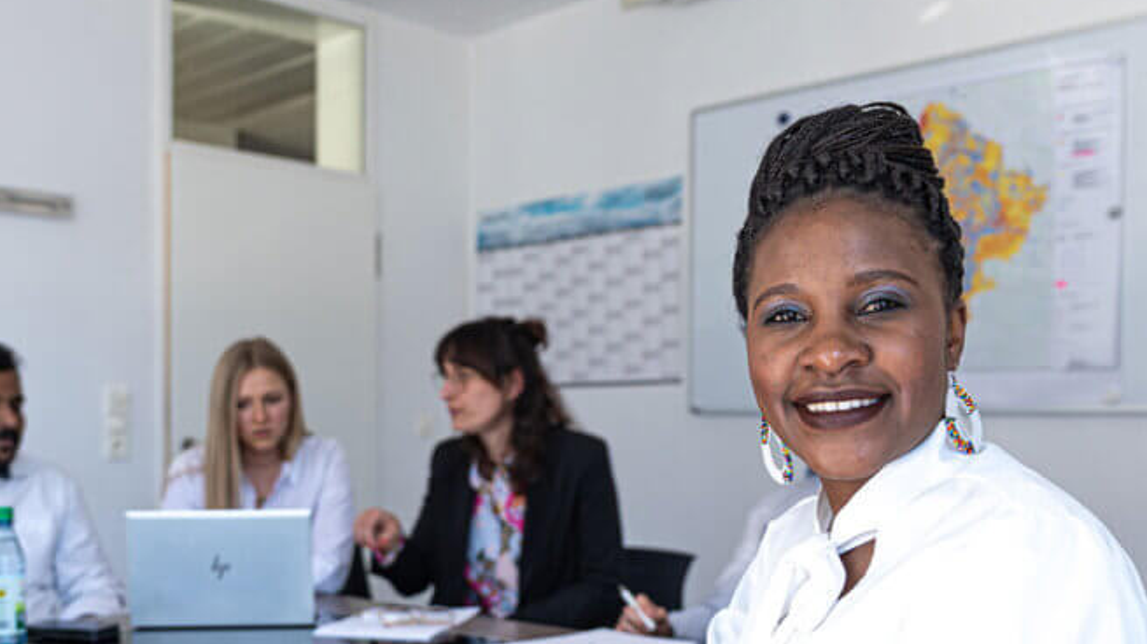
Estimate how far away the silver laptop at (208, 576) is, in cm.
242.2
